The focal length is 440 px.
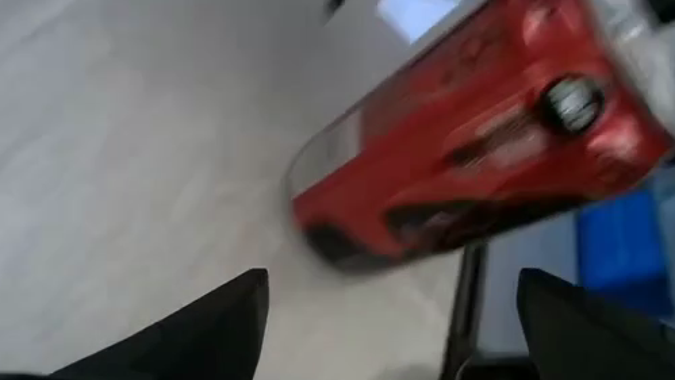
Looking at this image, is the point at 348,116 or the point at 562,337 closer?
the point at 562,337

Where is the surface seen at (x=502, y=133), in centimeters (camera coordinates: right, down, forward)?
(4.0, -1.4, 10.6)

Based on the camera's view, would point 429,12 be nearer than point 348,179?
No

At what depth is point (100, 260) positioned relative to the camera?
0.130 meters

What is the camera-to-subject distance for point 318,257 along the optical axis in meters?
0.178

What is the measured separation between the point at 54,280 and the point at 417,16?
274mm

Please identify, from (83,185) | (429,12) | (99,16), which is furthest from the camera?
(429,12)

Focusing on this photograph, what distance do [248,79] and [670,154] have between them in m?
0.154

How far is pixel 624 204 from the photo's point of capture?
2.271 metres

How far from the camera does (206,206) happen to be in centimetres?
15.8

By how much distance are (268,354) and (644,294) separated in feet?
7.887

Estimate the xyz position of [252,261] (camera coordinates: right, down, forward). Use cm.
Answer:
(-3.1, 2.6, 16.0)

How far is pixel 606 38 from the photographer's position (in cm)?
9.2

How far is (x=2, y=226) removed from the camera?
119 millimetres

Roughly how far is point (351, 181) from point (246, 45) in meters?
0.096

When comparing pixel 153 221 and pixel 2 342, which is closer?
pixel 2 342

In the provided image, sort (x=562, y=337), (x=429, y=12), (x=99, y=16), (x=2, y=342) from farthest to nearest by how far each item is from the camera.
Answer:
(x=429, y=12) > (x=99, y=16) > (x=2, y=342) > (x=562, y=337)

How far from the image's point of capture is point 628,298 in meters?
2.050

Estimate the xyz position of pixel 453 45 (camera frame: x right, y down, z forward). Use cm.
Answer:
(3.2, -3.9, 11.9)

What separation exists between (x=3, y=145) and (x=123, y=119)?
0.116ft

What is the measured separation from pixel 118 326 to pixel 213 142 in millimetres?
74

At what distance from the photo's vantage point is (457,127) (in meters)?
0.113

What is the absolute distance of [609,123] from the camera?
0.314ft
